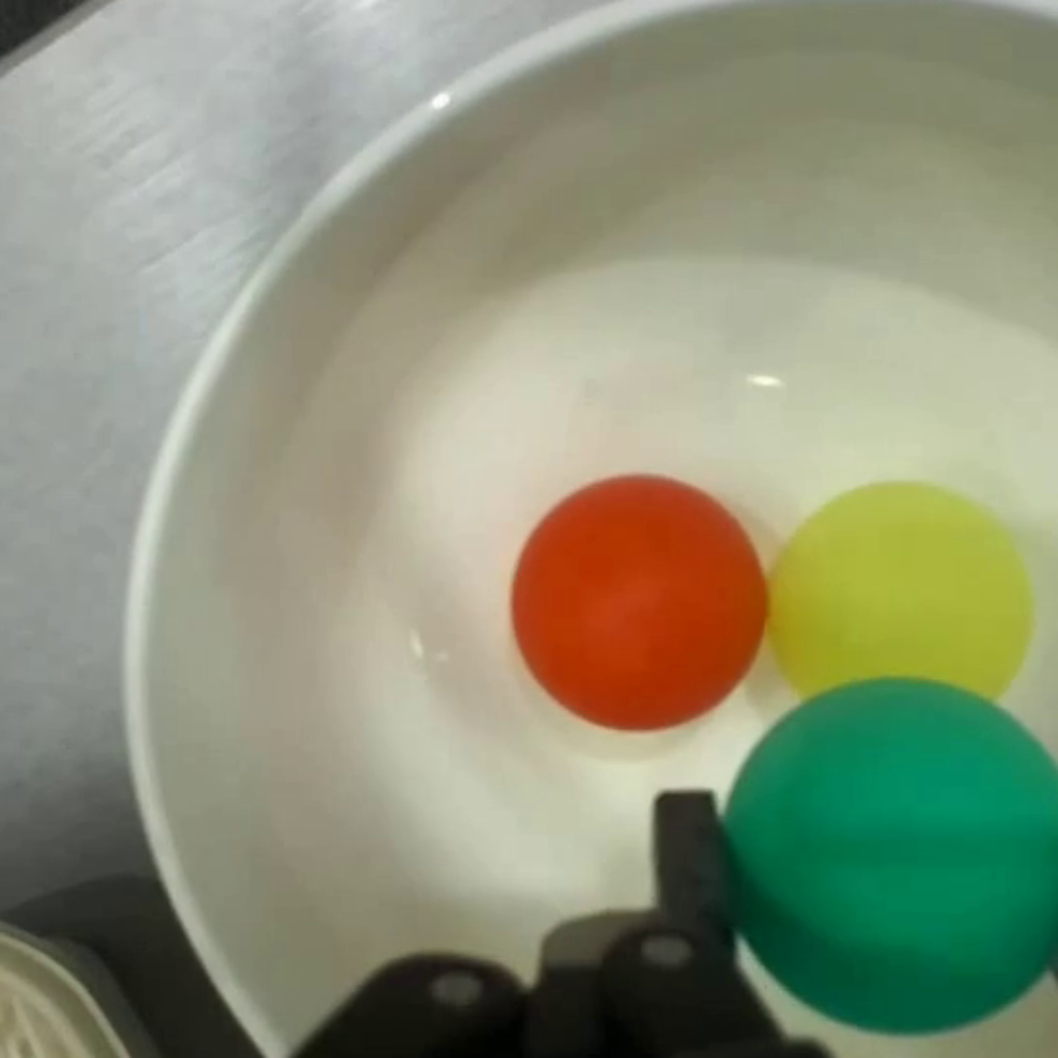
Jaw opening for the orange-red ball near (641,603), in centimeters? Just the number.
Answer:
3.9
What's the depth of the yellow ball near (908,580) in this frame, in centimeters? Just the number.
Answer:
20.9
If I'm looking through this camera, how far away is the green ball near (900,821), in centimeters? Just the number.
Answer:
15.1
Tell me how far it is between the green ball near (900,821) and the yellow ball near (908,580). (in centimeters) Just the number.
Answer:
6.7
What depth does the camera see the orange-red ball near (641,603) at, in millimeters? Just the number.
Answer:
210
